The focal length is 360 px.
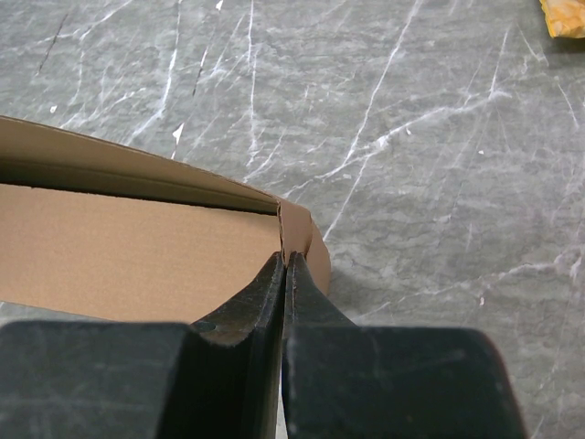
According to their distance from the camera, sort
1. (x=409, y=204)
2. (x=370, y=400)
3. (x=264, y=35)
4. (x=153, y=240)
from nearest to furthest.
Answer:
(x=370, y=400)
(x=153, y=240)
(x=409, y=204)
(x=264, y=35)

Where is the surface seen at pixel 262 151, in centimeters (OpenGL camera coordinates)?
(-4.0, 7.4, -39.9)

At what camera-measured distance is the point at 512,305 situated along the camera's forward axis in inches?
12.71

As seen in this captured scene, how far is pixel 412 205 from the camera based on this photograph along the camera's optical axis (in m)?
0.362

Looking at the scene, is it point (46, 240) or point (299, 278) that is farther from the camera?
point (46, 240)

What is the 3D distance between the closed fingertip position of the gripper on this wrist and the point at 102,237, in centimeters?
9.6

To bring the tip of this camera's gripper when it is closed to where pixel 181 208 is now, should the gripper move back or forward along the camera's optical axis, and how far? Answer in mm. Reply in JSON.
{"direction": "forward", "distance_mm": 23}

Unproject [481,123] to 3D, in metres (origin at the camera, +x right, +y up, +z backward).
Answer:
(0.195, 0.102, -0.382)

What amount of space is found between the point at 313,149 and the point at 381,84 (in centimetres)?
11.2

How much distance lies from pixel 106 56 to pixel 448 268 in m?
0.491

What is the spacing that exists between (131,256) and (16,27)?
1.771ft

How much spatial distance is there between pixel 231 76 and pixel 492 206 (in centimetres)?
32.8

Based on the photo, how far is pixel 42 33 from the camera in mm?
495

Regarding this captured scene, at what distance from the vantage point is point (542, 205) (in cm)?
34.8

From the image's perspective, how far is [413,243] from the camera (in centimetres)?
35.0

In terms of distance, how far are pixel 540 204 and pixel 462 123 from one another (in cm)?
11.3

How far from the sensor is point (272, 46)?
1.456ft

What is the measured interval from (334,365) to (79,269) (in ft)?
0.597

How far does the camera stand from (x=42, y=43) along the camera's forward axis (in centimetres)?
48.8

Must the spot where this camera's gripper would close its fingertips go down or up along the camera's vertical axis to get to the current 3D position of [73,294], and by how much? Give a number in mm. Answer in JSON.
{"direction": "down", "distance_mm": 19}

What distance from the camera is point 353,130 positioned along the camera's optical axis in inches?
15.56

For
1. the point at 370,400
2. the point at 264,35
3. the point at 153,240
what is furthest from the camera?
the point at 264,35

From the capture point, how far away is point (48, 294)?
0.174 metres

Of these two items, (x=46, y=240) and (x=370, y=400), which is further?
(x=46, y=240)

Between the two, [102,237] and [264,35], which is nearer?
[102,237]

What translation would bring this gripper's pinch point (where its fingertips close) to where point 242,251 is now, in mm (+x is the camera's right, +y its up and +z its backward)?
(-20, 3, -15)

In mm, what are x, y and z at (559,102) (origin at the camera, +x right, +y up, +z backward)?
(279, 123, -380)
